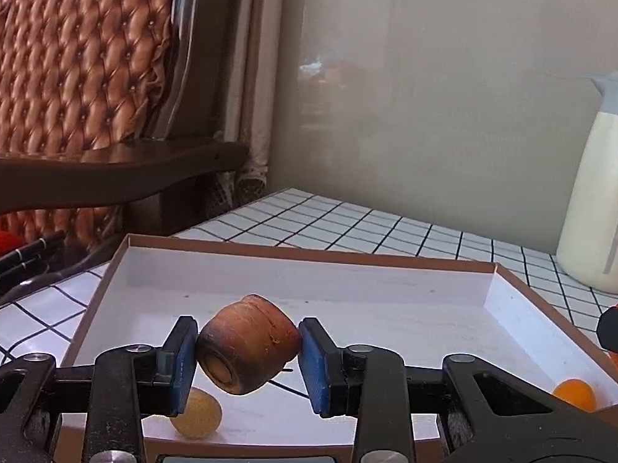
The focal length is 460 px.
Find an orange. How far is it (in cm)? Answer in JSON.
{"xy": [574, 391], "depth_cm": 21.9}
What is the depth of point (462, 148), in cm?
63.3
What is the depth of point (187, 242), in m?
0.359
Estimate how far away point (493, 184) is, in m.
0.617
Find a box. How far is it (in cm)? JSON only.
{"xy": [426, 310], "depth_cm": 37.2}
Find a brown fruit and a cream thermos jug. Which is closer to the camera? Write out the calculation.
Brown fruit: at (244, 347), depth ≈ 13.2 cm
Cream thermos jug: at (615, 204), depth ≈ 42.1 cm
Depths: 13.2 < 42.1
Closer: brown fruit
